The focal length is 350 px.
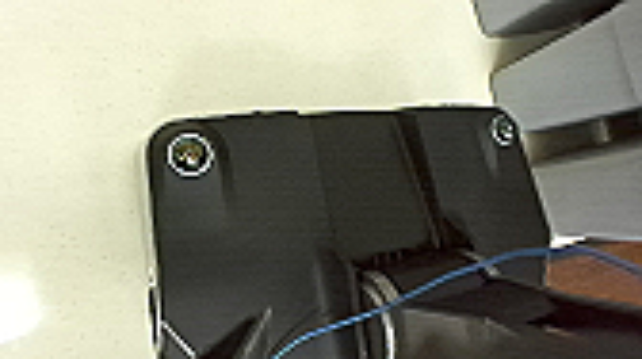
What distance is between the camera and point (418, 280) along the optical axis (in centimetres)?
40.8

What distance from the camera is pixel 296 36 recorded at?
0.85 metres

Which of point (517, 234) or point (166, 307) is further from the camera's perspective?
point (517, 234)

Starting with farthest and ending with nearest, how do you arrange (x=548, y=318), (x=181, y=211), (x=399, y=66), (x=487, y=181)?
(x=399, y=66), (x=487, y=181), (x=181, y=211), (x=548, y=318)

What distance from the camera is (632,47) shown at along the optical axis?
2.288 ft

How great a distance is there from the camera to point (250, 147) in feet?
1.56

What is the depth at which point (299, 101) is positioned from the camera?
82.1 cm

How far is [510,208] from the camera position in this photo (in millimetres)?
604

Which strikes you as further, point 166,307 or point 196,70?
point 196,70

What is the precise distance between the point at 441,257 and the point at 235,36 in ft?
2.12

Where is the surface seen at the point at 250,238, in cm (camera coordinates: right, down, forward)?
(-9.1, 7.6, 44.8)

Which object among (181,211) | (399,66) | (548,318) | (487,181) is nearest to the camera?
(548,318)

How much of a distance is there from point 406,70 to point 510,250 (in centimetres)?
56.5

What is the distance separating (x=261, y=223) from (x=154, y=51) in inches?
19.63

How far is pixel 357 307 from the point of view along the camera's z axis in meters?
0.41

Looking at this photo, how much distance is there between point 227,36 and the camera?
2.567ft

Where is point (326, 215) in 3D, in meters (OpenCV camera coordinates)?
(0.008, 0.050, 0.479)

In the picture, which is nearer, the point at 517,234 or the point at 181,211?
the point at 181,211

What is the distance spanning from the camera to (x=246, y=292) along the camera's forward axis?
431mm

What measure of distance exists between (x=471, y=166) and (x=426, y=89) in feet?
1.42

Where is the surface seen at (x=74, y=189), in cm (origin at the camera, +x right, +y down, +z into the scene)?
(-45.7, 1.8, 64.4)

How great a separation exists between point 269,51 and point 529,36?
0.79 m

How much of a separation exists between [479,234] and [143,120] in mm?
659
